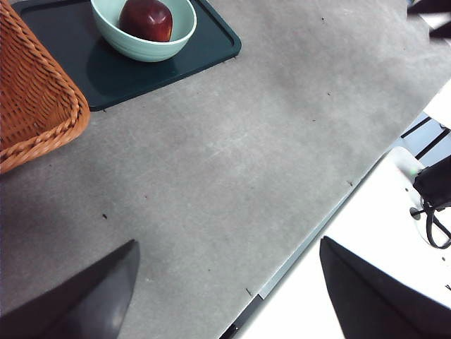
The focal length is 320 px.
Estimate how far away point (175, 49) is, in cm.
37.1
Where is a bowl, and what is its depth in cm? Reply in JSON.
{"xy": [145, 44], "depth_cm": 34.4}
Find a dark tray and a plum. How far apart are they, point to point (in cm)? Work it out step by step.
Dark tray: pixel (106, 70), depth ≈ 37.5 cm
Plum: pixel (146, 19), depth ≈ 36.3 cm
Difference in the image plane ≈ 7.4 cm
Depth difference = 37.5 - 36.3 = 1.2 cm
Distance = √(difference in the image plane² + depth difference²) = √(7.4² + 1.2²) = 7.5 cm
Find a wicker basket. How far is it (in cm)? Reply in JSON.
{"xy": [31, 106], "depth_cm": 30.6}
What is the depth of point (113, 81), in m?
0.372
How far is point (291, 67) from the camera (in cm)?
51.7
